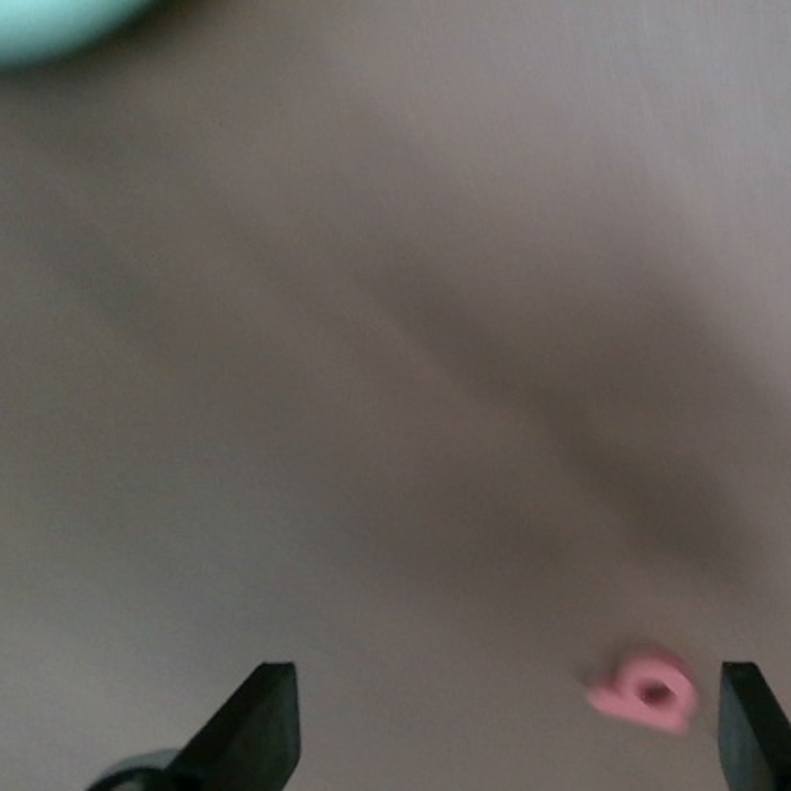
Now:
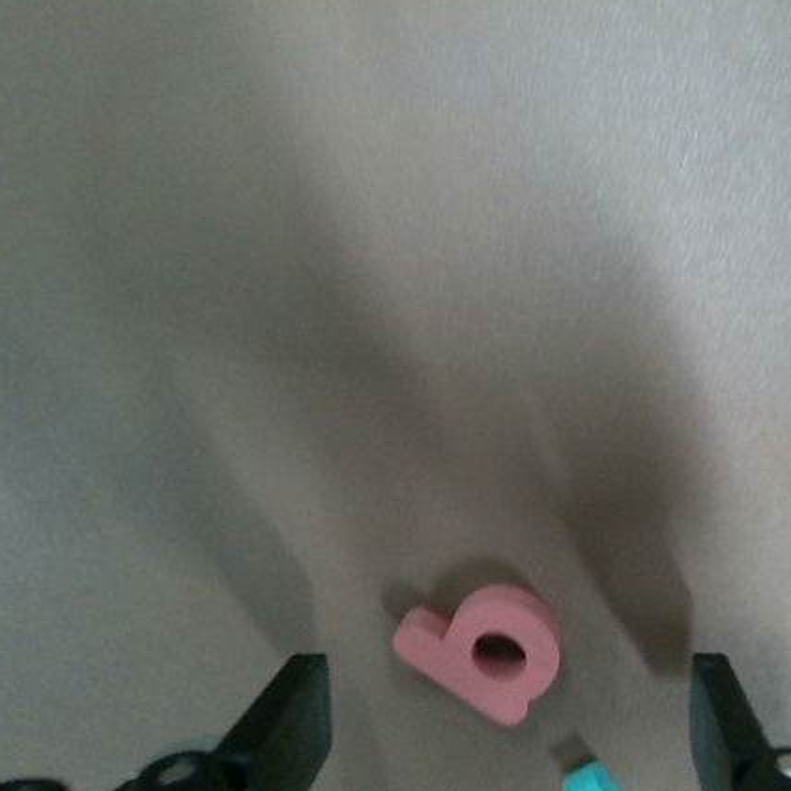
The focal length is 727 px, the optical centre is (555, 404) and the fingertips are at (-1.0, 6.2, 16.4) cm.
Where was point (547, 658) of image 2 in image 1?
[682, 693]
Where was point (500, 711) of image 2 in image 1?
[668, 728]
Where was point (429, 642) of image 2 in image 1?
[609, 695]
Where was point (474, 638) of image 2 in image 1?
[632, 689]
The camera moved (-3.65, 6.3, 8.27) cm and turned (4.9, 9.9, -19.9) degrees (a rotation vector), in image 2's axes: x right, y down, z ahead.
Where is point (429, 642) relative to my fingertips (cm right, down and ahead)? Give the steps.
Same point in image 1: (609, 695)
Lens distortion: small
With the camera's turn undone = (609, 695) rotated by (-4.9, -9.9, 19.9) degrees = (366, 752)
Parallax in y = 752 - 642 = 110 px
Pixels from centre = 752 - 404 = 348 px
Depth = (focal length * move down - pixels from centre * move ahead) / parallax = (727 * 6.3 - 348 * 8.27) / 110 = (4580.1 - 2877.96) / 110 = 1702.14 / 110 = 15.5 cm
Right of the camera = (x - centre x) * depth / focal length = (429 - 555) * 15.5 / 727 = -2.7 cm
Down from the camera = (y - centre y) * depth / focal length = (642 - 404) * 15.5 / 727 = 5.1 cm
From the fingertips = (right, down, depth) - fingertips = (-2.7, 5.1, 15.5) - (-1.0, 6.2, 16.4) = (-1.7, -1.1, -0.9) cm
Between the fingers? maybe
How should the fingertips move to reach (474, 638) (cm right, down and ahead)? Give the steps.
Same point in image 1: (632, 689)
Lens distortion: small
With the camera's turn undone = (632, 689) rotated by (-4.9, -9.9, 19.9) degrees = (391, 753)
Parallax in y = 753 - 638 = 115 px
Pixels from centre = 753 - 404 = 349 px
Depth = (focal length * move down - pixels from centre * move ahead) / parallax = (727 * 6.3 - 349 * 8.27) / 115 = (4580.1 - 2886.23) / 115 = 1693.87 / 115 = 14.7 cm
Right of the camera = (x - centre x) * depth / focal length = (474 - 555) * 14.7 / 727 = -1.6 cm
Down from the camera = (y - centre y) * depth / focal length = (638 - 404) * 14.7 / 727 = 4.7 cm
From the fingertips = (right, down, depth) - fingertips = (-1.6, 4.7, 14.7) - (-1.0, 6.2, 16.4) = (-0.6, -1.5, -1.7) cm
Between the fingers? maybe
